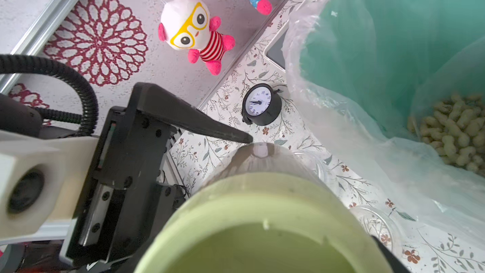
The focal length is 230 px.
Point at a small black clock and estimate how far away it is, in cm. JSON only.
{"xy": [262, 101], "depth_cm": 52.9}
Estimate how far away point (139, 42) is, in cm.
59.3
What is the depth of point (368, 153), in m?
0.15
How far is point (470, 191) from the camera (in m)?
0.12
